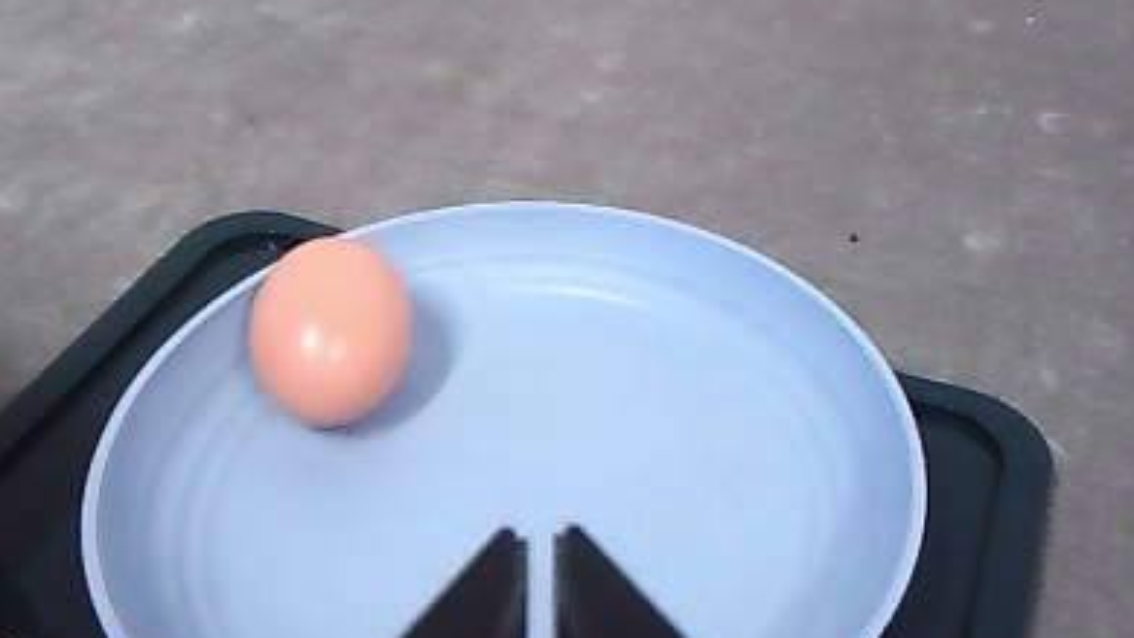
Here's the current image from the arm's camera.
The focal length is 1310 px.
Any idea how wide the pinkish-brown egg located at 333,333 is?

43 mm.

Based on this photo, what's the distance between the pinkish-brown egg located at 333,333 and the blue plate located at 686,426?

96 mm.

